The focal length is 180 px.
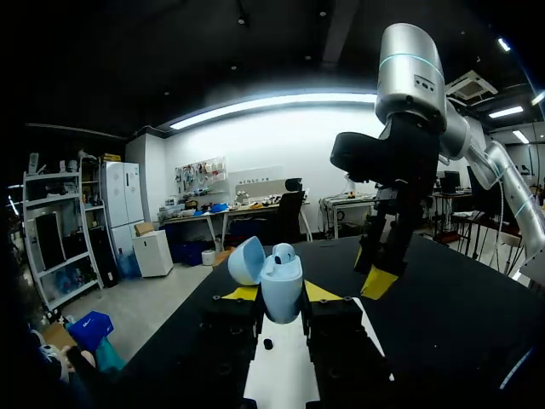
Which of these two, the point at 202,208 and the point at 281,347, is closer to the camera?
the point at 281,347

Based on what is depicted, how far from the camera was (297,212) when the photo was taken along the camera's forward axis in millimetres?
2159

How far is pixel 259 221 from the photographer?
229.2cm

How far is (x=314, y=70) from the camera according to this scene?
230.6cm

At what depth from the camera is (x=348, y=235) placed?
265.1cm

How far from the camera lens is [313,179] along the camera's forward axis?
3013mm

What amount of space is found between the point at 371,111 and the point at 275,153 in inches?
82.34

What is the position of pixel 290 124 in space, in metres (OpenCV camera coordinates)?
(0.104, -1.604, 2.939)

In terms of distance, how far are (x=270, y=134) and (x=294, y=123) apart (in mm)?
476

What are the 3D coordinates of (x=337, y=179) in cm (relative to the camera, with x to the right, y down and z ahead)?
(91.0, -60.7, 297.9)

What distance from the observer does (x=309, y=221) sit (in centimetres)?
309.8

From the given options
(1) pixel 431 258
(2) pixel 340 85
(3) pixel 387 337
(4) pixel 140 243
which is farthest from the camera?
(2) pixel 340 85

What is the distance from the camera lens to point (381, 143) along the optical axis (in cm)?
14.1

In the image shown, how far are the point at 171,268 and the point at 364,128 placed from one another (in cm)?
409.6

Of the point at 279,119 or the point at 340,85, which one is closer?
the point at 340,85

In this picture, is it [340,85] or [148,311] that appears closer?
[148,311]

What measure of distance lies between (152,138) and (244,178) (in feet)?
7.404

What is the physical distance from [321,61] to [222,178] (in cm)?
279.9

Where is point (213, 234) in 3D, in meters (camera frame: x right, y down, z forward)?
(-1.137, 0.322, 2.689)

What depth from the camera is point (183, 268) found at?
2328 mm

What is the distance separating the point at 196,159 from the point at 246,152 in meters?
1.050

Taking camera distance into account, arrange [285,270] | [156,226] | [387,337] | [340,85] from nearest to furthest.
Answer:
[285,270] → [387,337] → [340,85] → [156,226]

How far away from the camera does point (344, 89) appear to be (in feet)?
7.655
